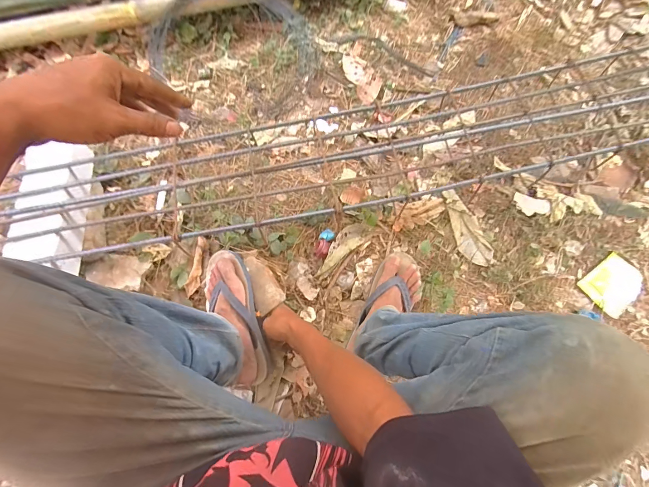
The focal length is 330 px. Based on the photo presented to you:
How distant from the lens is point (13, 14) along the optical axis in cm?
84.7

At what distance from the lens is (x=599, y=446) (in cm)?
27.1

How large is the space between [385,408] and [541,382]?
0.469 ft

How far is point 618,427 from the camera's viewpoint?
26.7cm

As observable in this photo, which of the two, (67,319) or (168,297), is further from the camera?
(168,297)

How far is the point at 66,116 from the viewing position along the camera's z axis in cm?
25.3

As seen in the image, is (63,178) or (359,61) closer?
(63,178)

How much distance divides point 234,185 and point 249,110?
22.8 cm

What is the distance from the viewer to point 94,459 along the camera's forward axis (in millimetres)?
314

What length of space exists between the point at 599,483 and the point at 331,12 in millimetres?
1318

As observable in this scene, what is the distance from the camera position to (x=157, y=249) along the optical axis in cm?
75.0

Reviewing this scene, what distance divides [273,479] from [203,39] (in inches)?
42.52

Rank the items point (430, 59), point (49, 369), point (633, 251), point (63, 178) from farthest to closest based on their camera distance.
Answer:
1. point (430, 59)
2. point (633, 251)
3. point (63, 178)
4. point (49, 369)

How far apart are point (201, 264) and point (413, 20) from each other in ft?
3.015

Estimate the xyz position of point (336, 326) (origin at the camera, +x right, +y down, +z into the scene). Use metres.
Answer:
(0.027, 0.189, 0.740)

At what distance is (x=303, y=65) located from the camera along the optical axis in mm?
903

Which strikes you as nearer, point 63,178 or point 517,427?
point 517,427

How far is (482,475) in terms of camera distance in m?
0.251

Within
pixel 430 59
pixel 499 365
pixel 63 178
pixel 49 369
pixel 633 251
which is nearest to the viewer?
pixel 49 369

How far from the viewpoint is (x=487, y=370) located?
0.334 metres

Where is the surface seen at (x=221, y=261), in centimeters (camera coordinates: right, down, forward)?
(-20.7, 3.6, 65.7)

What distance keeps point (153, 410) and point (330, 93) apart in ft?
2.719

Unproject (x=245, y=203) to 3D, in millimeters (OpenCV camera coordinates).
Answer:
(-191, -96, 793)
